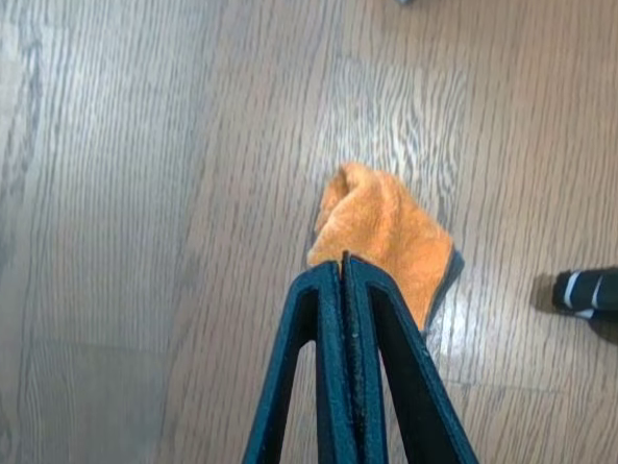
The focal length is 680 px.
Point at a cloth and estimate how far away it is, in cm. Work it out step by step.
Pixel: (374, 223)
Edges: (321, 202), (448, 276)
Apparent span = sqrt((448 - 321)**2 + (276 - 202)**2) = 147 px
True span ~ 13.1 cm
Distance = focal length * true span / apparent span = 680 * 13.1 / 147 = 60.6 cm
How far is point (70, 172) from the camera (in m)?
0.628
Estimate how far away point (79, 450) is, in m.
0.615
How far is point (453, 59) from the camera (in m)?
0.633
